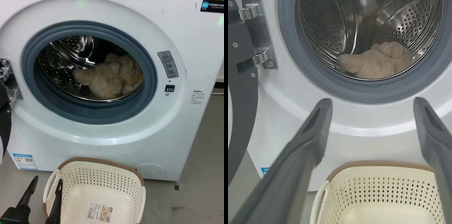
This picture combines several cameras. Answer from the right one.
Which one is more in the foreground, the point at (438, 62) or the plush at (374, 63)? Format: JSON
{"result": "point at (438, 62)"}
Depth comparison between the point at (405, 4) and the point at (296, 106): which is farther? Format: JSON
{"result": "point at (405, 4)"}
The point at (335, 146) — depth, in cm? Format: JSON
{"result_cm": 50.4}
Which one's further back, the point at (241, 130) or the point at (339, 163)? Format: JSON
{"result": "point at (339, 163)"}
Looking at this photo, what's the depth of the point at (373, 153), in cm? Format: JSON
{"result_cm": 51.2}
